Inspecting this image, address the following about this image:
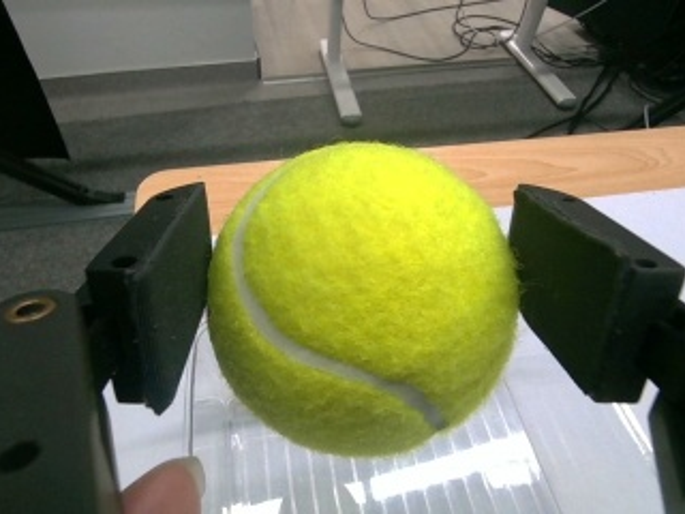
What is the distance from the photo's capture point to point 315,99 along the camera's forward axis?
1647 millimetres

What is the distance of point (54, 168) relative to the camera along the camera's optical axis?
4.319ft

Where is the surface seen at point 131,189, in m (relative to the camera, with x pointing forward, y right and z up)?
(1.294, -0.596, 0.190)

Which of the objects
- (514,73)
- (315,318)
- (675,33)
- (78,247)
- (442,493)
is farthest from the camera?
(514,73)

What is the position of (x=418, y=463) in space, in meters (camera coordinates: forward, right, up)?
(0.219, 0.036, -0.097)

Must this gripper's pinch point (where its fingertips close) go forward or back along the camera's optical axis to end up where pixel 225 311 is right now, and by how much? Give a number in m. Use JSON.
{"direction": "back", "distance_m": 0.030}

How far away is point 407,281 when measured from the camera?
2.71 inches

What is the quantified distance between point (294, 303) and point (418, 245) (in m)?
0.02

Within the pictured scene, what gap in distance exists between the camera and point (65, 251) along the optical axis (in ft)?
3.70

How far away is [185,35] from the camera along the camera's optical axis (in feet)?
5.04

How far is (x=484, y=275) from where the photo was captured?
7.6 centimetres

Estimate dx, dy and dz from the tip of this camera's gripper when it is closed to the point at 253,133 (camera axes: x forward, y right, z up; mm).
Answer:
(1382, -289, 392)

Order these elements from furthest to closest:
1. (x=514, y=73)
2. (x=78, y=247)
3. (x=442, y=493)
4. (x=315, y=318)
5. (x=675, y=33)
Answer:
(x=514, y=73) → (x=675, y=33) → (x=78, y=247) → (x=442, y=493) → (x=315, y=318)

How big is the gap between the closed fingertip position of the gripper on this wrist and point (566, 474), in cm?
18.8

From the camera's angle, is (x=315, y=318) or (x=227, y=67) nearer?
(x=315, y=318)

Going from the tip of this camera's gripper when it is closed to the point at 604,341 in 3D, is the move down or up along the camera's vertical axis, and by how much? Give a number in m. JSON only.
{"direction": "down", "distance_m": 0.019}

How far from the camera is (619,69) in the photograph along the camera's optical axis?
1.79 m

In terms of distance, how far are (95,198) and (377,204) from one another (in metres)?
1.34

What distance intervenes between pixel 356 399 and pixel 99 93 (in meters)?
1.81

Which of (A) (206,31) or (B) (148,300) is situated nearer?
(B) (148,300)

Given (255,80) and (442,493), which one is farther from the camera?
(255,80)

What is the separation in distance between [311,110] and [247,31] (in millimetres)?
346

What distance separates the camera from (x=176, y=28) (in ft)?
4.98

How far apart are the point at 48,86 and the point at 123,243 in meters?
1.83

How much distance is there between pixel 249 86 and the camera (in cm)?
166.4

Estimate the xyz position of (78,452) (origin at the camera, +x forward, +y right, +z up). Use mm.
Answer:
(47, -28, -21)
